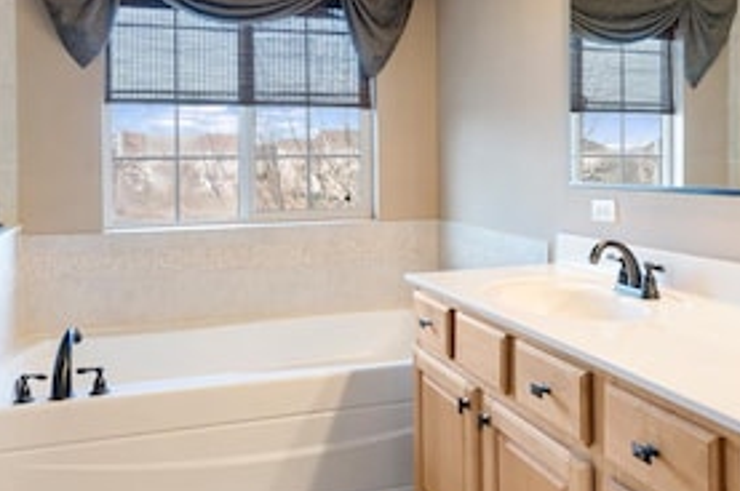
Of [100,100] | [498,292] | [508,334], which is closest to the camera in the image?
[508,334]

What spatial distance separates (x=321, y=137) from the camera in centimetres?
331

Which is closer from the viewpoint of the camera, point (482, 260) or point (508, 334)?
point (508, 334)

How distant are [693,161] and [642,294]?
0.41 meters

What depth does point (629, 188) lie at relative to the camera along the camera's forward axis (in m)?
2.08

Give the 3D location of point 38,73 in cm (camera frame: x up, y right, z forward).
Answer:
(74, -140, 280)

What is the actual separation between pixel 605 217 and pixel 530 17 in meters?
0.83

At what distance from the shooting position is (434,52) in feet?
10.8

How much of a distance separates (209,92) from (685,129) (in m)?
2.05

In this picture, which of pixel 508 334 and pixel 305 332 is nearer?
pixel 508 334

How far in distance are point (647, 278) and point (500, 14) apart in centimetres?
136

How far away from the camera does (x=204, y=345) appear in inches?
119

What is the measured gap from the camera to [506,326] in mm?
1632

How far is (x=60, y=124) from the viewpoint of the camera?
2865 millimetres

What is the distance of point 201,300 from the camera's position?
313cm

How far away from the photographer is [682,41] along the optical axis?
1.85 metres

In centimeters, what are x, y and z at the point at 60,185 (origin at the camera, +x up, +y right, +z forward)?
(28, -132, 291)

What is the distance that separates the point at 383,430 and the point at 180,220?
1394 mm

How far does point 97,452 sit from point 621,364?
1.65 metres

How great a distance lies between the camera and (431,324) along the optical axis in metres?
2.04

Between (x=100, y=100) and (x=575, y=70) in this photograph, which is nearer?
(x=575, y=70)

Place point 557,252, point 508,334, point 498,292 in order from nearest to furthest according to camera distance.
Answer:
1. point 508,334
2. point 498,292
3. point 557,252

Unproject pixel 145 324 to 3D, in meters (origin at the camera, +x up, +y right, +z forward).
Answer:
(-0.32, -0.98, 3.04)
